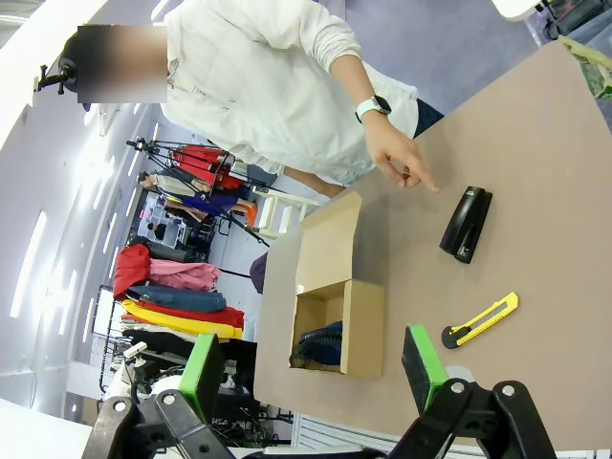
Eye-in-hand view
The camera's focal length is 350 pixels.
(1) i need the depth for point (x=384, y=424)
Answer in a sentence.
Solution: As far as I can tell, point (x=384, y=424) is 57.0cm from the camera.
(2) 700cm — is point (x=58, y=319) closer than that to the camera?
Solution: yes
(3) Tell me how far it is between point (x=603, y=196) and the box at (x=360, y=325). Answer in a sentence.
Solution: A string stretched from point (x=603, y=196) to the box at (x=360, y=325) would measure 46.7cm.
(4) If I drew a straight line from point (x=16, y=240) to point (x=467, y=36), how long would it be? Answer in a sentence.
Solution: The distance of point (x=16, y=240) from point (x=467, y=36) is about 382.8cm.
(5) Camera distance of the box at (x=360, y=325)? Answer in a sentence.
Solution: The z-distance from the camera to the box at (x=360, y=325) is 62.9cm.
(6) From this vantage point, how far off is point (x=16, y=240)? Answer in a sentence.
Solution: The depth at point (x=16, y=240) is 236.7cm.
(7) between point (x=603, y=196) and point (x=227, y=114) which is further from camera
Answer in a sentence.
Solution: Of point (x=603, y=196) and point (x=227, y=114), the one sitting further away is point (x=227, y=114).
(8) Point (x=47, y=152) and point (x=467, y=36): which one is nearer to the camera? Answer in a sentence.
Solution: Between point (x=47, y=152) and point (x=467, y=36), the lens is nearest to point (x=467, y=36).
